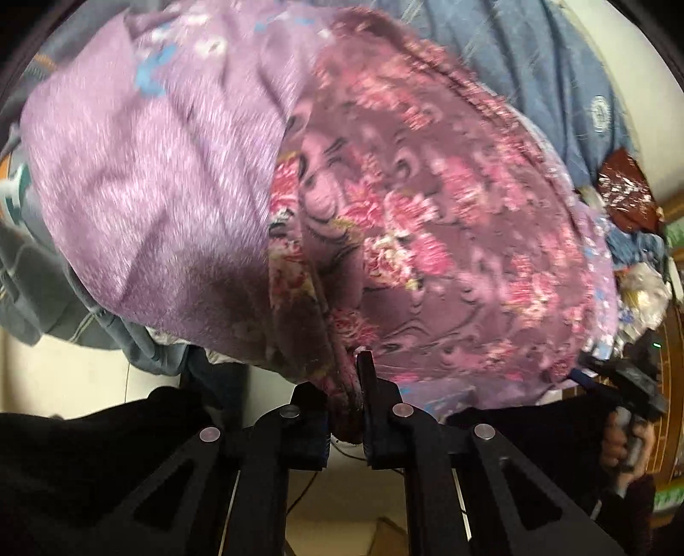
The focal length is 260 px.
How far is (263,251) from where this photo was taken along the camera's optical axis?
3.87 inches

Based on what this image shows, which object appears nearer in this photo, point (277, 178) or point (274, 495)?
point (274, 495)

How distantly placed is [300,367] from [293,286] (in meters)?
0.027

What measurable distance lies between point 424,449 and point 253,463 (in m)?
0.040

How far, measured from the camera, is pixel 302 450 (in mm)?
60

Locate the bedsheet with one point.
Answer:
(535, 73)

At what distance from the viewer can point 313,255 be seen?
0.334 feet

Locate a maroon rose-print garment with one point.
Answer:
(449, 240)

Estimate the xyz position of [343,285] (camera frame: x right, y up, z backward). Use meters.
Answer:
(0.000, 0.003, -0.108)

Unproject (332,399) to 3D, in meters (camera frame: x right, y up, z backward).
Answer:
(-0.004, -0.034, -0.079)

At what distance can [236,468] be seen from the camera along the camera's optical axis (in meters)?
0.056

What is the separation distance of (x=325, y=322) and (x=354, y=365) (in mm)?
18

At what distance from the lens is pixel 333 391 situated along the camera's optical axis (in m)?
0.080

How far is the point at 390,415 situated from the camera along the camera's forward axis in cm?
6.8

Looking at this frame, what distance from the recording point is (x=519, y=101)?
0.439 m

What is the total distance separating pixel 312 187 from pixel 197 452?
10.0 centimetres

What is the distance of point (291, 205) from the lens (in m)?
0.094

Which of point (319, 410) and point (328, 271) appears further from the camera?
point (328, 271)

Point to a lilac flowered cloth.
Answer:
[141,171]

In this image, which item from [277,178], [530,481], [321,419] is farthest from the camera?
[277,178]
